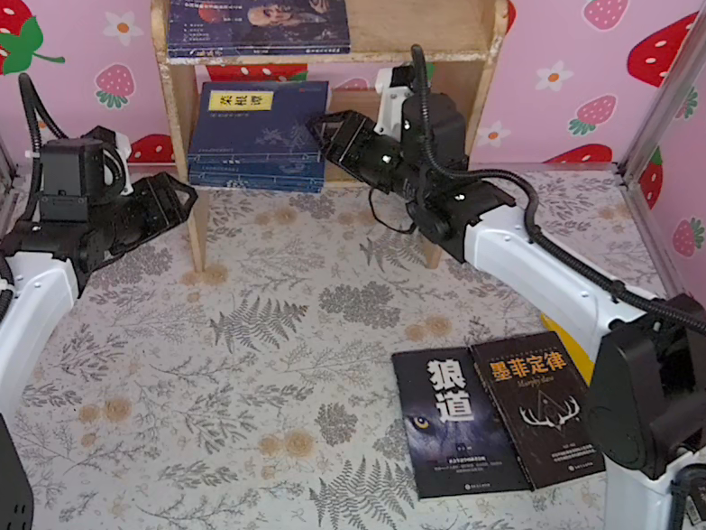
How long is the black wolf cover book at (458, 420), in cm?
20.5
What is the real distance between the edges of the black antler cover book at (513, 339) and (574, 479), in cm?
20.0
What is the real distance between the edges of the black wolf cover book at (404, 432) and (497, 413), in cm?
13.4
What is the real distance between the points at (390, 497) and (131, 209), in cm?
49.9
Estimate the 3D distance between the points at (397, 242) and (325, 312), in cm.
19.3
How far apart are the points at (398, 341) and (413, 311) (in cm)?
6.6
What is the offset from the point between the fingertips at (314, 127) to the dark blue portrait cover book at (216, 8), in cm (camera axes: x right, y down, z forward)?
-12.0, -13.0, -7.7
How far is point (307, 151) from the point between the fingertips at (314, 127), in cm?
3.3
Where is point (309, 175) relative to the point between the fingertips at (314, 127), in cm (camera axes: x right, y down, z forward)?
-0.5, 6.0, 3.0
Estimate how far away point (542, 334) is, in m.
1.010
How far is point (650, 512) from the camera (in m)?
0.575
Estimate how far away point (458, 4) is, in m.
0.830
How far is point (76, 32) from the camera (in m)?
1.063
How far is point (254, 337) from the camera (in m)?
1.018
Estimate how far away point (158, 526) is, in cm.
83.9
